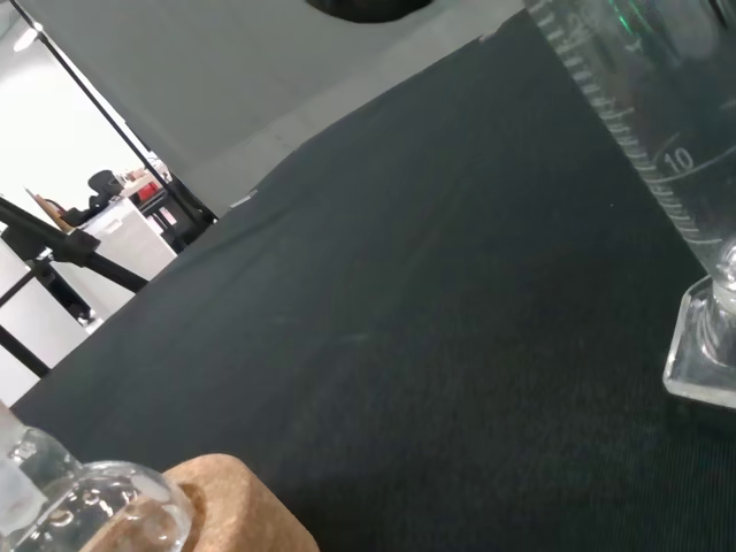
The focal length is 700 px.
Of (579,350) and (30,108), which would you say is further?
(30,108)

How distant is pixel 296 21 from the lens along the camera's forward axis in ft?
5.415

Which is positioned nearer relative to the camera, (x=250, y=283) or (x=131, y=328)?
(x=250, y=283)

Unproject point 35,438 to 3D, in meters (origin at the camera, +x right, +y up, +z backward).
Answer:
(-0.074, -0.036, -0.157)

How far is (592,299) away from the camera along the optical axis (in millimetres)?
201

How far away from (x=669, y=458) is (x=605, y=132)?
7.79 inches

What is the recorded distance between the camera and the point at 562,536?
0.455 feet

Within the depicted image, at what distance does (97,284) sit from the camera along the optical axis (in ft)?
9.447

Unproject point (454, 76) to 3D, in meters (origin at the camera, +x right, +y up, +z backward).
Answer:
(0.079, 0.189, -0.663)

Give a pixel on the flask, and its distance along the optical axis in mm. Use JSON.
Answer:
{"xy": [82, 515], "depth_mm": 154}

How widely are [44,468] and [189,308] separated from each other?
377 mm

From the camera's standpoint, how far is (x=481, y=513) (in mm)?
158

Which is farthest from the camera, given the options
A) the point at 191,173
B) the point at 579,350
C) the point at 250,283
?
the point at 191,173

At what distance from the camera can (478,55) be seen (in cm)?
68.1

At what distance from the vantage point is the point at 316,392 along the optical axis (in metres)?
0.264

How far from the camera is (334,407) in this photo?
0.245 m

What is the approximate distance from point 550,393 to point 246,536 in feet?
0.264

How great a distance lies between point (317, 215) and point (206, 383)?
203 millimetres
